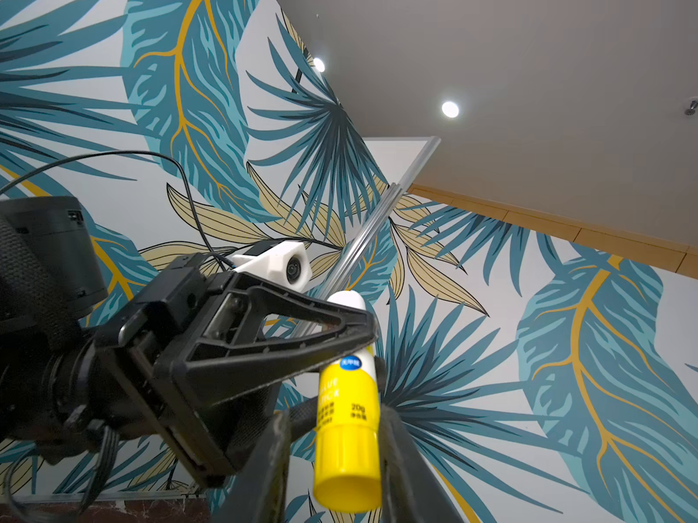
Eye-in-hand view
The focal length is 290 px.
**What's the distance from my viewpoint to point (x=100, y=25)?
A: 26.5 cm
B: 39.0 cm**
B

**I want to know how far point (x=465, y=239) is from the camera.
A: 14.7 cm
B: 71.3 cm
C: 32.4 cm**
B

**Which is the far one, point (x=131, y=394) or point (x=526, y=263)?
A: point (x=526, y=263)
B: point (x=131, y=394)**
A

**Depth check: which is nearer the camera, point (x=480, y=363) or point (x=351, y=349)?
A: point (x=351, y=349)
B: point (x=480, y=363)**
A

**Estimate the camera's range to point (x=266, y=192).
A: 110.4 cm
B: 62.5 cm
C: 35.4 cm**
B

